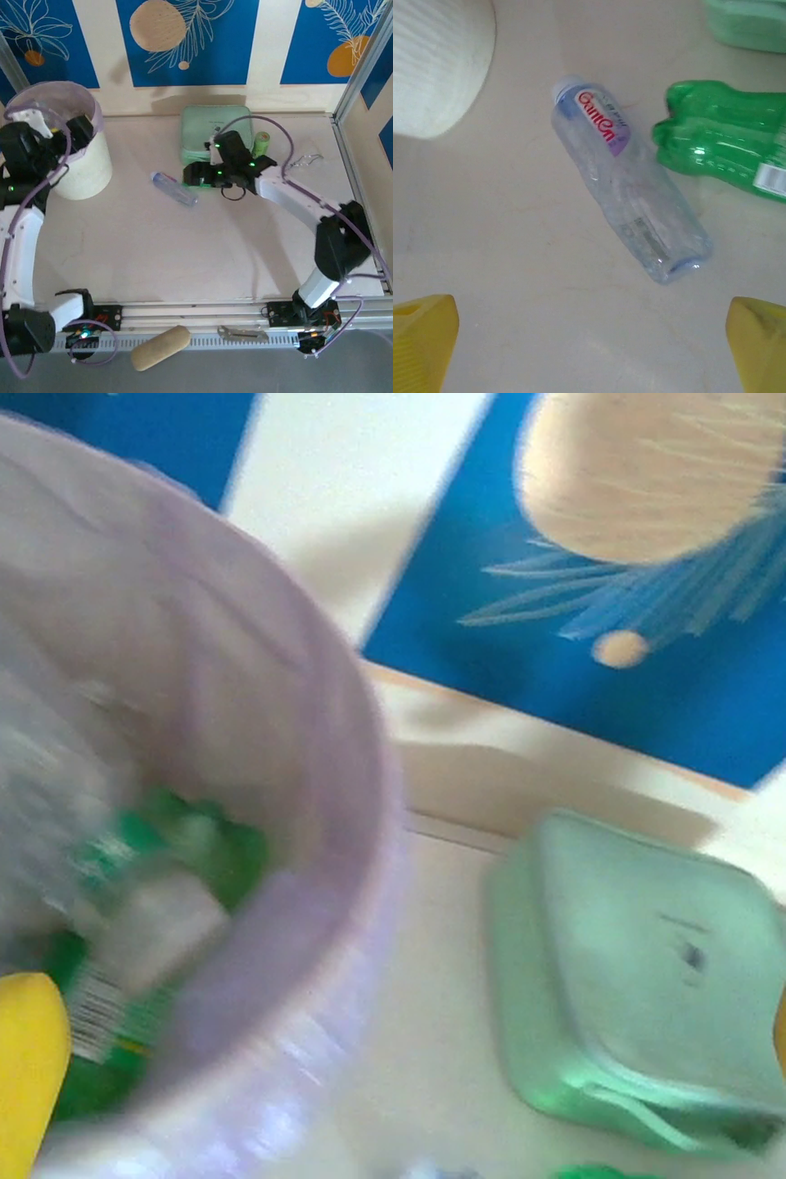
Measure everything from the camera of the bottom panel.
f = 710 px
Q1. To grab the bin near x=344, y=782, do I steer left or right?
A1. Left.

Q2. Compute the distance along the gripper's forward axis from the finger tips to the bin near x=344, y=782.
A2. Around 13.4 cm.

